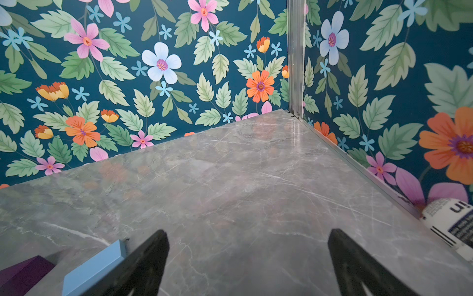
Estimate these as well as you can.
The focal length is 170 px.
(1) Lateral offset direction of the blue block relative to the TCP: left or right?
Solution: left
(2) How far must the end effector move forward until its tips are level with the blue block?
Solution: 4.9 cm
(3) In the tool frame, what's the up-or-down component of the offset to the blue block from the tool axis?
Solution: 13.5 cm down
